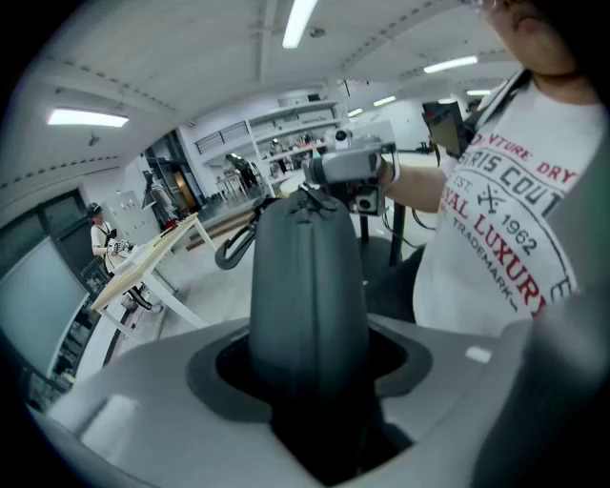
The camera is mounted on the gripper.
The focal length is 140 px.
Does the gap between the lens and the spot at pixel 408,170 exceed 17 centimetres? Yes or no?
yes
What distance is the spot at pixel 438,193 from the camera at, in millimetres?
225 millimetres
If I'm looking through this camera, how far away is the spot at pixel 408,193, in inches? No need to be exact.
10 inches
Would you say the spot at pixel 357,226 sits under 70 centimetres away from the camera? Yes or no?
no
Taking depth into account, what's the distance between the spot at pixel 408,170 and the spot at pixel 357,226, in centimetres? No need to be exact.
133 centimetres
